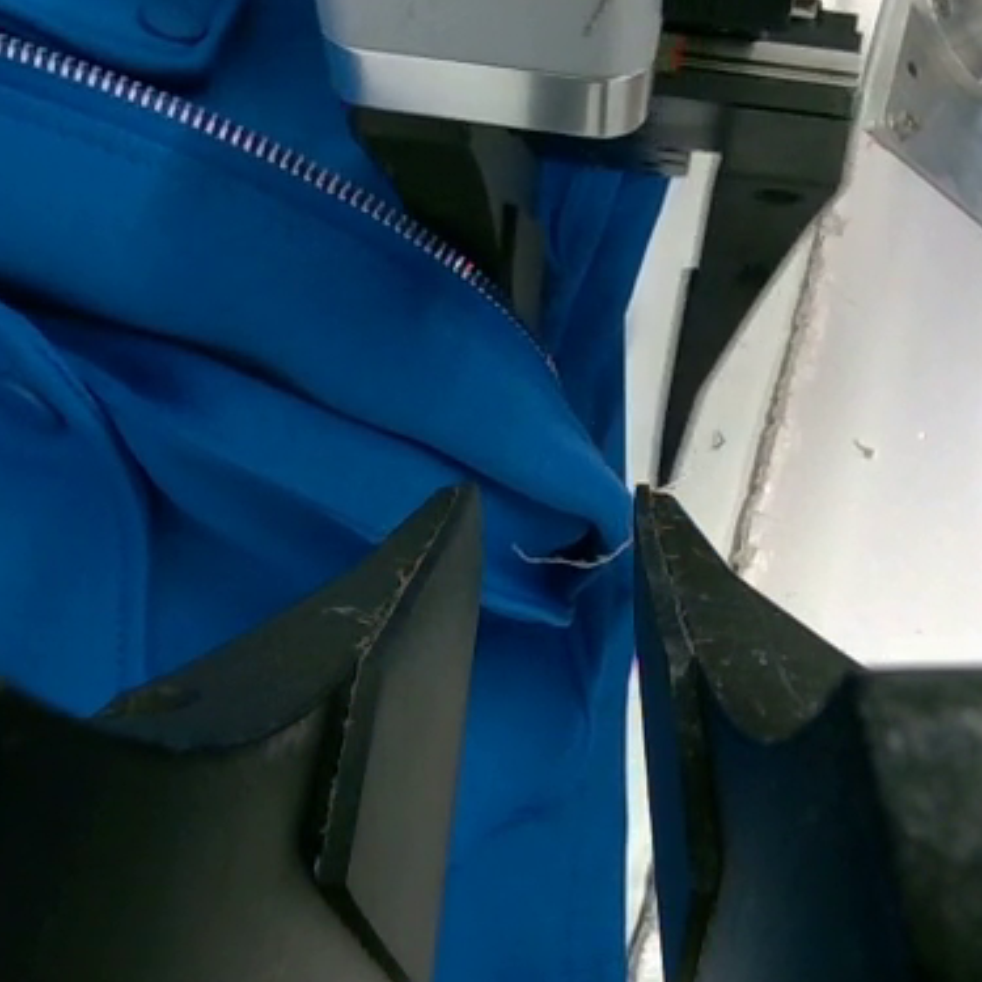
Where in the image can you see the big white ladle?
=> not in view
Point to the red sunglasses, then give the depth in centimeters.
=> no red sunglasses in this image
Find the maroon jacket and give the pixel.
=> not in frame
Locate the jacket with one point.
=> 19,357
